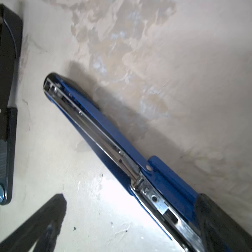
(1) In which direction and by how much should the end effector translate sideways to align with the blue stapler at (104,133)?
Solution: left by 2.1 cm
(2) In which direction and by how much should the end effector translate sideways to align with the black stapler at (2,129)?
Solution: left by 19.4 cm
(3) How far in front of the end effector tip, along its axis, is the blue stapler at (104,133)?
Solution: approximately 5.2 cm
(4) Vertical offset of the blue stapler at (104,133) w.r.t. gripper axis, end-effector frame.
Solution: up by 2.0 cm
